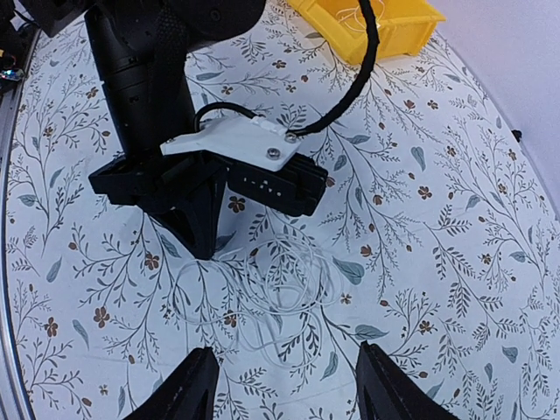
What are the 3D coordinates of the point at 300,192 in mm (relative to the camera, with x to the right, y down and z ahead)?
(10, -8, 154)

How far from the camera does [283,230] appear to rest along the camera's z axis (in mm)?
273

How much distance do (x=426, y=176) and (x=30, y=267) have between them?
44.7 cm

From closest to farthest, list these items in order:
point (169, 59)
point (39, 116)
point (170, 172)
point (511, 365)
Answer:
point (169, 59), point (170, 172), point (511, 365), point (39, 116)

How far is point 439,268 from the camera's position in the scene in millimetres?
272

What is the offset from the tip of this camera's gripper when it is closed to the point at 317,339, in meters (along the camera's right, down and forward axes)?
(0.030, 0.061, 0.147)

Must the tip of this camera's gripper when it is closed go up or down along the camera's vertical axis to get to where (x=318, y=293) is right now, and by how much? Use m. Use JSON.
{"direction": "down", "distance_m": 0.023}

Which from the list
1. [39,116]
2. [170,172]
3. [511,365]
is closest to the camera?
[170,172]

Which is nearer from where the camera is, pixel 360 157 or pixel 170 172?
pixel 170 172

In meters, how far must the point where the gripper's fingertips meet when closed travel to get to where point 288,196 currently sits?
0.085

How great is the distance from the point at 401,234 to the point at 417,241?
20 mm

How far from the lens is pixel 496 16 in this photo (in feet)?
1.074

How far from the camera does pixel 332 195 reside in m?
0.291

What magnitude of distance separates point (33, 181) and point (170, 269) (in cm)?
21.1

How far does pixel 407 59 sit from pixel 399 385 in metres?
0.450

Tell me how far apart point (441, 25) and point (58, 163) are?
669 millimetres

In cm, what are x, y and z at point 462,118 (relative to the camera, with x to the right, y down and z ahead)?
(25.3, -12.5, 35.2)

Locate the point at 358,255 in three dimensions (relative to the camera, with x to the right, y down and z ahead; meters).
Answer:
(0.072, 0.044, 0.270)

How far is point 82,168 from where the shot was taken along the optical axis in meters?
0.278

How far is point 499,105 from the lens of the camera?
397mm

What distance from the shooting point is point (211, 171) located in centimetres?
19.3

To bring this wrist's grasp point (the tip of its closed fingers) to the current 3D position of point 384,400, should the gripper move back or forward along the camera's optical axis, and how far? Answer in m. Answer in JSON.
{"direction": "back", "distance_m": 0.026}

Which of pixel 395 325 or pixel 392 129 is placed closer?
pixel 395 325

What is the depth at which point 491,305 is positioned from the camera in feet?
0.855

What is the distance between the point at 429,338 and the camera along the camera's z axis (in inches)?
9.66

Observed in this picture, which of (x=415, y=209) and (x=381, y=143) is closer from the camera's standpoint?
(x=415, y=209)

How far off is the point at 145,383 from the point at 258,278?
142mm
